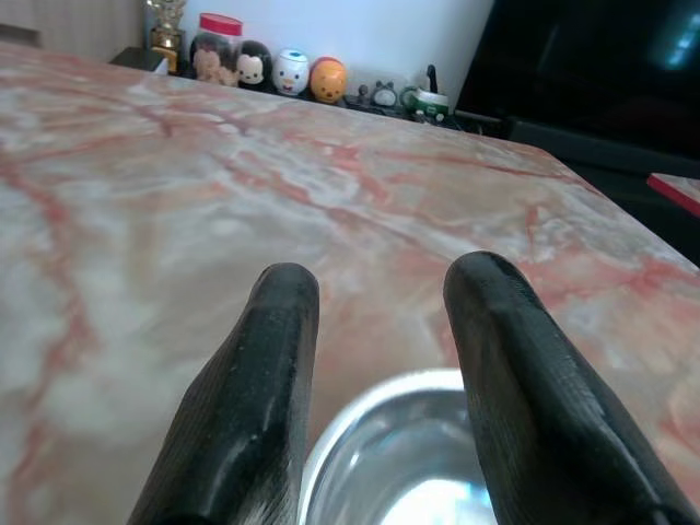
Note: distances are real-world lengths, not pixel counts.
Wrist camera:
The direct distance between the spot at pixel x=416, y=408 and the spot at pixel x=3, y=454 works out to 160 millimeters.
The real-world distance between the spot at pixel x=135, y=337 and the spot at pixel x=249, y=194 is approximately 183 millimeters.
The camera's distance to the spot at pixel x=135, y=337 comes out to 230 millimeters.
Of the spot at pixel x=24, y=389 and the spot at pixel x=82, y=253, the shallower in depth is the spot at pixel x=24, y=389.
